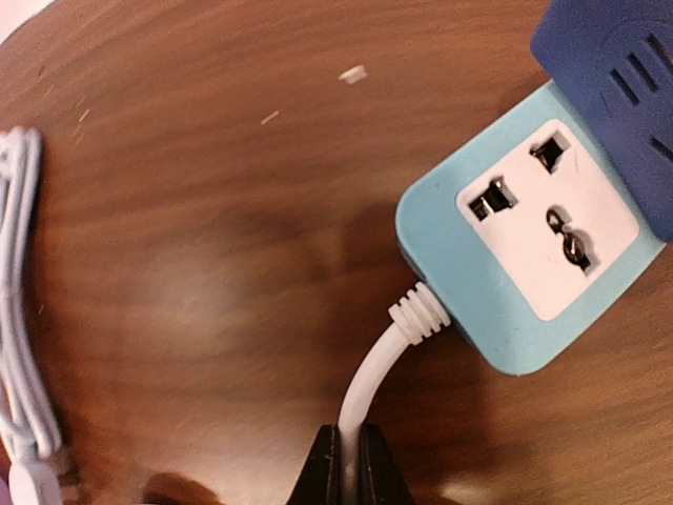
the point at column 613, row 104 z distance from camera: 5 cm.
the point at column 448, row 340 depth estimate: 10 cm.
measured depth of the point at column 166, row 201: 12 cm.
the point at column 141, row 155 range from camera: 13 cm.
depth reading for the point at column 586, row 483: 8 cm.
closer: the point at column 80, row 457 or the point at column 67, row 39: The point at column 80, row 457.
estimated 3D distance, the point at column 586, row 483 to the point at column 448, row 340: 8 cm.
